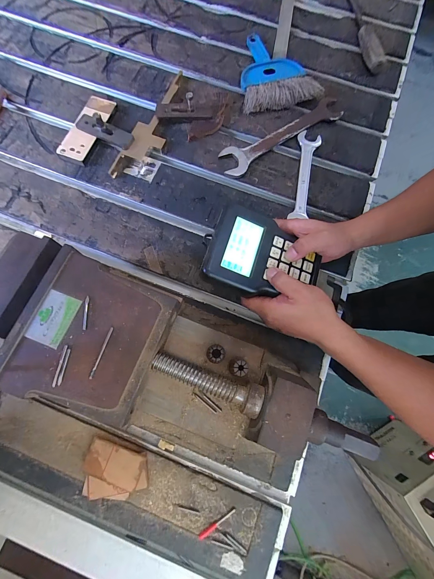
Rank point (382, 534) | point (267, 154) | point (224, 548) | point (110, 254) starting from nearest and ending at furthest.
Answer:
1. point (224, 548)
2. point (110, 254)
3. point (267, 154)
4. point (382, 534)

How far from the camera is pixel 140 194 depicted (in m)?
0.398

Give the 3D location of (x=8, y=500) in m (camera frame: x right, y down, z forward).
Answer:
(-0.249, 0.253, 0.290)

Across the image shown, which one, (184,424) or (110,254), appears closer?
(184,424)

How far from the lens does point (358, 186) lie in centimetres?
40.3

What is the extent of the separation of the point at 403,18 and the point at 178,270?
2.396 feet

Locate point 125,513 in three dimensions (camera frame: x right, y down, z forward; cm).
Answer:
(-10.6, 26.0, 28.2)

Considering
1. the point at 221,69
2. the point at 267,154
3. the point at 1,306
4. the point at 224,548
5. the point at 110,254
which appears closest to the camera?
the point at 1,306

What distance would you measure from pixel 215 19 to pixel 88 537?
2.954 feet

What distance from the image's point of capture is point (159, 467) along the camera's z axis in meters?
0.297

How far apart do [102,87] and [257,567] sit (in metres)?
0.756

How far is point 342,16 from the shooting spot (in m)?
0.522

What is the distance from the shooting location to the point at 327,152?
16.80 inches

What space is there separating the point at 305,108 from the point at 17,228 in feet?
1.770

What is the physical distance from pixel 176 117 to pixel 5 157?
0.299 m

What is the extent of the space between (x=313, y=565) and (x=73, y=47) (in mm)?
1608

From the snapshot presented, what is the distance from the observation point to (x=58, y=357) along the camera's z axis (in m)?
0.228

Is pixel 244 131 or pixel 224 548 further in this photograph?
pixel 244 131

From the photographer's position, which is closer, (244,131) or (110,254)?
(110,254)

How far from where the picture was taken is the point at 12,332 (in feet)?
0.752

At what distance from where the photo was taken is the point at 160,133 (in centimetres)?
42.4

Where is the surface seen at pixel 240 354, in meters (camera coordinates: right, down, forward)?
(0.027, 0.074, 0.274)

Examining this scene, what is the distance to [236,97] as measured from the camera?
17.78 inches
